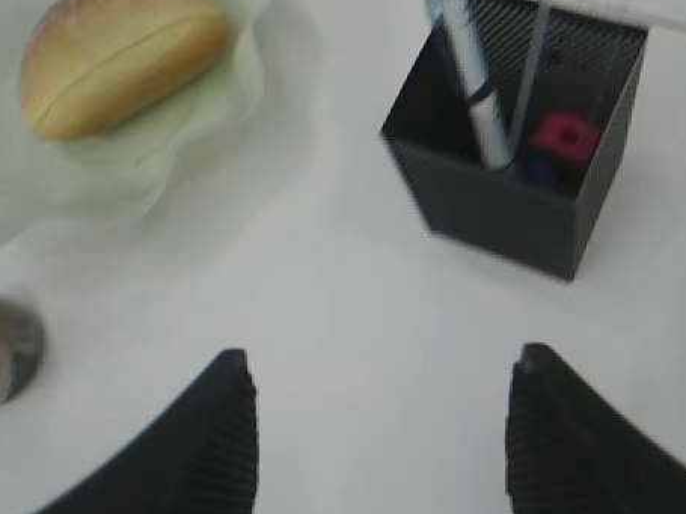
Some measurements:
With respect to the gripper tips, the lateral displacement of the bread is 4.7 inches left.
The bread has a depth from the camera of 14.4 inches.
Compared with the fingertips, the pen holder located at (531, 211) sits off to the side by 2.2 inches right.
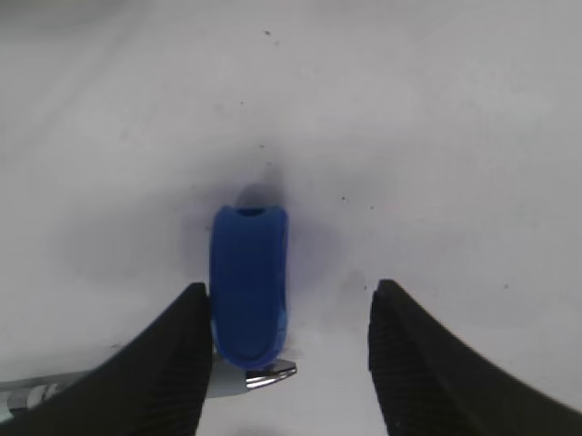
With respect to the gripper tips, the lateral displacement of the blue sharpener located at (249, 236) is 0.4 inches left.
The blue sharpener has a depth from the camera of 4.4 inches.
